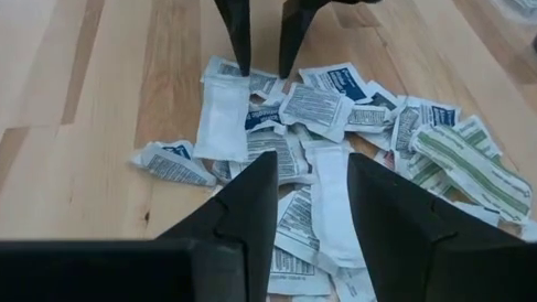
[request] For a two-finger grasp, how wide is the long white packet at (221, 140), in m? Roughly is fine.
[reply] 0.03 m
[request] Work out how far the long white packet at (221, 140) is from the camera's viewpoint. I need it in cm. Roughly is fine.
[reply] 24 cm
